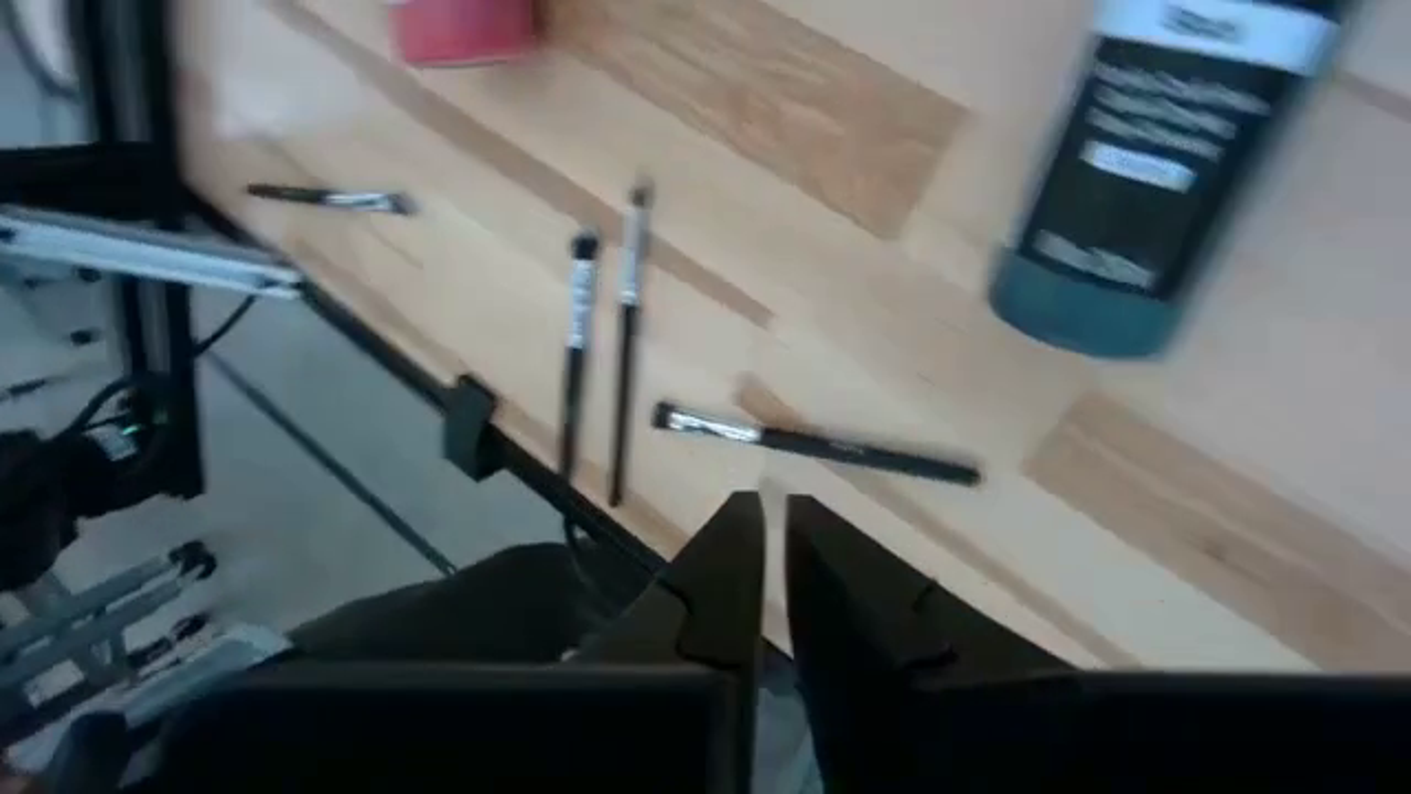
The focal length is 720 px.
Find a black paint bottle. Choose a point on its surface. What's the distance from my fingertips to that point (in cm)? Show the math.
Where the fingertips would meet: pixel (776, 522), depth ≈ 10.9 cm
Black paint bottle: pixel (1202, 65), depth ≈ 14.2 cm
Forward = object depth − fingertip depth = 14.2 − 10.9 = 3.3 cm
Right of the fingertips ≈ 8.9 cm
Down from the fingertips ≈ -8.6 cm
Distance = √(forward² + right² + down²) = √(3.3² + 8.9² + (-8.6)²) = 12.8 cm
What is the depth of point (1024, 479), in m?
0.241
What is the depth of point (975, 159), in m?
0.213
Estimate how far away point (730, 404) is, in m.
0.292
